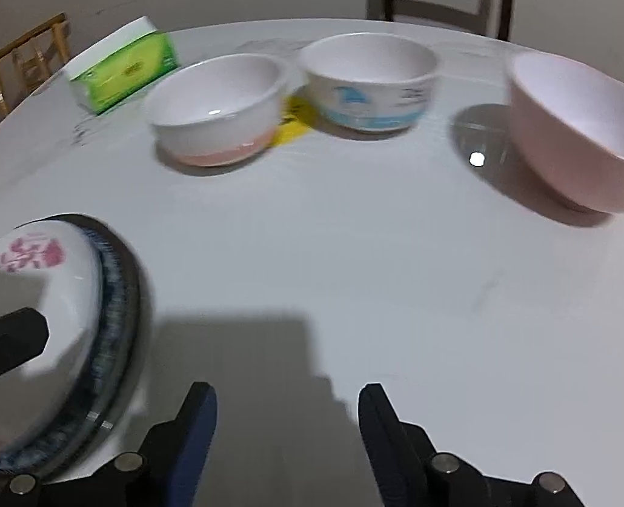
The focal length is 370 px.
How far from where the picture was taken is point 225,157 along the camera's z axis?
0.862ft

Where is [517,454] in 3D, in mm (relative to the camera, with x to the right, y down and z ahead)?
(105, 96, 145)

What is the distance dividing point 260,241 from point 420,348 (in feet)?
0.39

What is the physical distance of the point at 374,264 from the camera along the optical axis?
220mm

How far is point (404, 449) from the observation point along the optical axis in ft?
0.26

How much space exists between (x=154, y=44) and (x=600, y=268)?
0.53 metres

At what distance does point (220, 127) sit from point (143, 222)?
0.10m

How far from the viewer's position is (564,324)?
7.22 inches

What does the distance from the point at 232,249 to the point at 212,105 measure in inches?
6.15

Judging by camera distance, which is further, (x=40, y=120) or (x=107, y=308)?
(x=40, y=120)

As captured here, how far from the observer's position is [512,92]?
21.0cm

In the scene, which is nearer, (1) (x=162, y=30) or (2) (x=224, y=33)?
(2) (x=224, y=33)

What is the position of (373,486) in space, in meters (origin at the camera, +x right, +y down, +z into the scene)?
(0.030, 0.106, 0.145)

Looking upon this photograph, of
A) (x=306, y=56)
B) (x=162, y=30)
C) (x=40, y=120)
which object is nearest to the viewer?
(x=306, y=56)

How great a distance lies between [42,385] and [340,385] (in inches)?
7.23

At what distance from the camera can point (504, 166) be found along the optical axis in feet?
0.88

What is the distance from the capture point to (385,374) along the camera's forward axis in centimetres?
17.9

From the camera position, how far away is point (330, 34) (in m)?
0.47

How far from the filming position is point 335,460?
0.15 metres

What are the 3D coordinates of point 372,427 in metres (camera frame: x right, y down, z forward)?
(0.018, 0.048, 0.095)

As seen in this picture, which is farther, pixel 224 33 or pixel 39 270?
pixel 224 33

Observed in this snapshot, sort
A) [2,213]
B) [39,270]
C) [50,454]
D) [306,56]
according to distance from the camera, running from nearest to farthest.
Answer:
1. [50,454]
2. [39,270]
3. [306,56]
4. [2,213]
